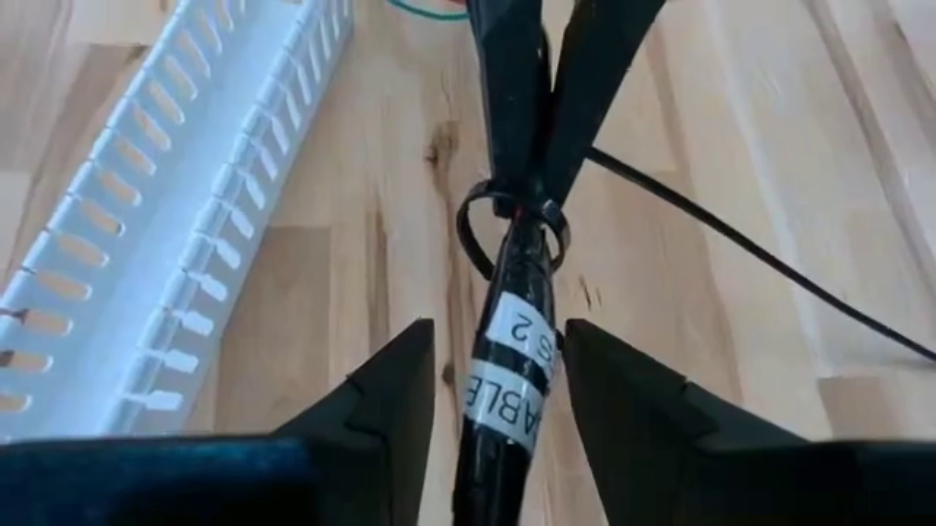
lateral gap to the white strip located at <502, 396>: 0.2 inches left.
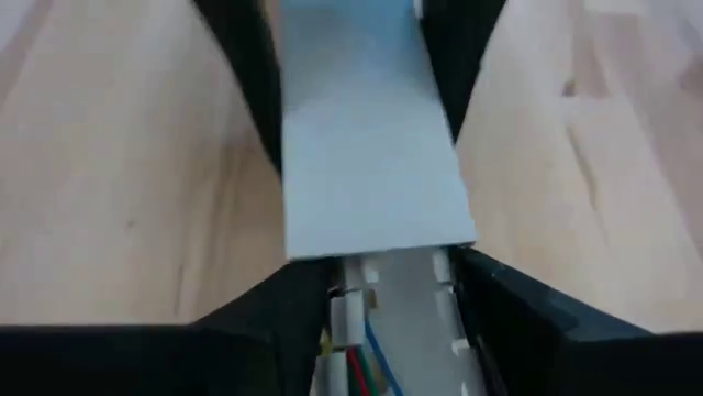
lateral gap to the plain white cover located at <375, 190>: 0.2 inches left.
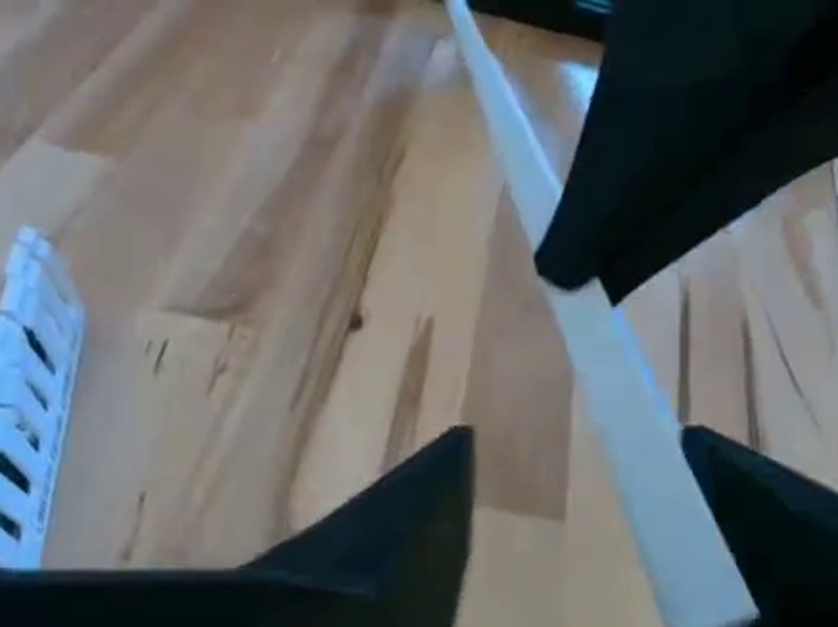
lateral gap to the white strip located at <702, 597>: 0.5 inches right.
